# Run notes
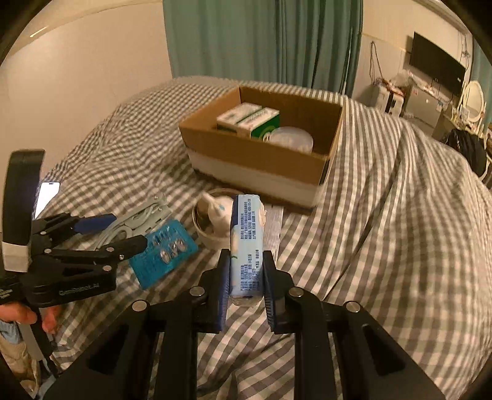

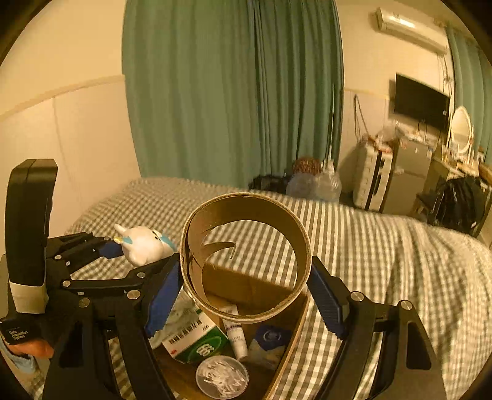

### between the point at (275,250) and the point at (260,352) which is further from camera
The point at (275,250)

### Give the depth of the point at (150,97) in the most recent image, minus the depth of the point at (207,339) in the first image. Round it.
24 in

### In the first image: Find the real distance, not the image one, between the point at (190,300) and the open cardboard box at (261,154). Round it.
8 in

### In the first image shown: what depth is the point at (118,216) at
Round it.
11 in

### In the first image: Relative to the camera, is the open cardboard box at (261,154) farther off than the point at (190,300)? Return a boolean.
True

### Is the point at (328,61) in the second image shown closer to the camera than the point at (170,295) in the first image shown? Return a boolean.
False

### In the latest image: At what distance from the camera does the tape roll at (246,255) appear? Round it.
16 in

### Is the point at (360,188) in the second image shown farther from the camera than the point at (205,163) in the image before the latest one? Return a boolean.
True

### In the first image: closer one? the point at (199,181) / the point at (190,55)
The point at (199,181)

